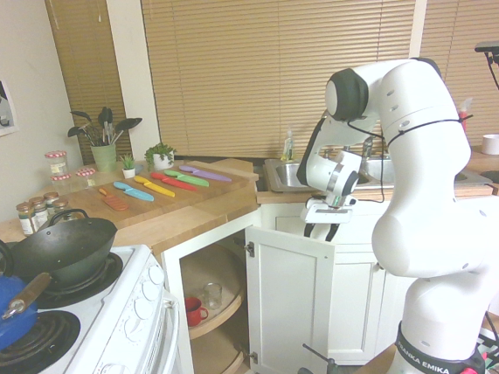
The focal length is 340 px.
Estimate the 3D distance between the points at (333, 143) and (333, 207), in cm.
30.7
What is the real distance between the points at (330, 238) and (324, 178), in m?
0.301
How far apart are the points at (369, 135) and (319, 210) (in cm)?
36.1
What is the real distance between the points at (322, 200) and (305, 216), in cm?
8.0
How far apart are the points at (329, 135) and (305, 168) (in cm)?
16.4
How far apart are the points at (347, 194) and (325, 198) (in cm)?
11.7
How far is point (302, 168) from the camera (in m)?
1.039
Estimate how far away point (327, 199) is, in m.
1.132
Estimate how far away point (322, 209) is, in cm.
115.0
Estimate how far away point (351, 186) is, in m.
1.006
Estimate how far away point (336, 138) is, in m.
0.871
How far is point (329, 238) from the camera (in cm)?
123.2
